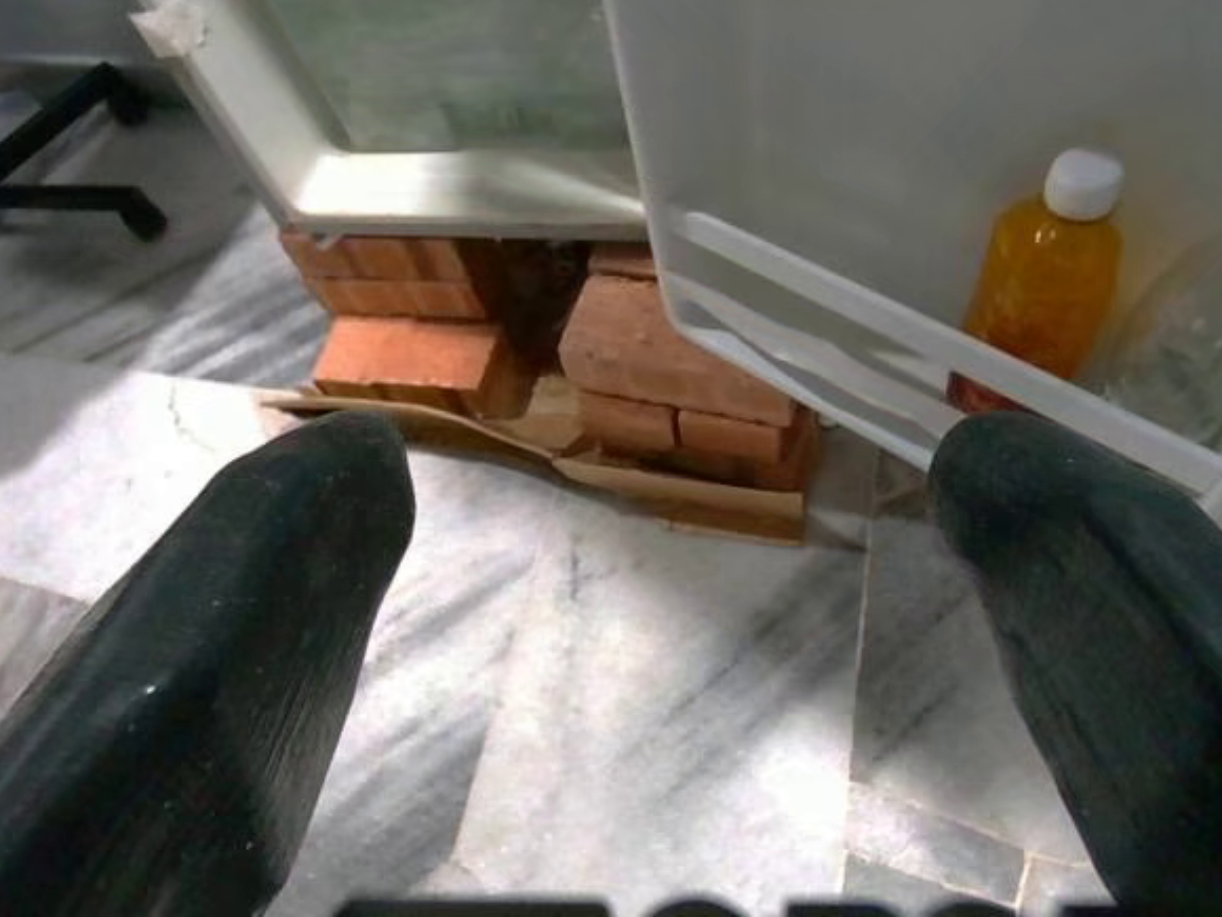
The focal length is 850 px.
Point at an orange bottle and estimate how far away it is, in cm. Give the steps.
Pixel: (1041, 275)
Endpoints: (992, 238), (1115, 276)
Span in the image = sqrt((1115 - 992)**2 + (276 - 238)**2) = 129 px
Physical span ~ 5.6 cm
Depth = focal length * physical span / span in the image = 850 * 5.6 / 129 = 36.9 cm
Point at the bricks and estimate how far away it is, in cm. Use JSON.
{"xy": [673, 357], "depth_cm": 72.4}
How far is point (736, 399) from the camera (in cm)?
72.6
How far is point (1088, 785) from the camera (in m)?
0.07
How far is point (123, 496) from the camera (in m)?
0.99
